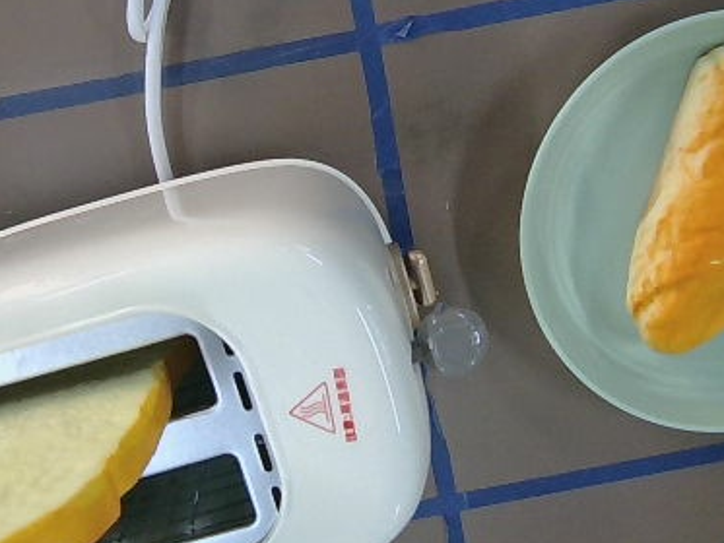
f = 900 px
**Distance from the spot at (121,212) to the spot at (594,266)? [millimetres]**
225

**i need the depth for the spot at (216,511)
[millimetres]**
306

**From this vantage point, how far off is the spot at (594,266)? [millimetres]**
439

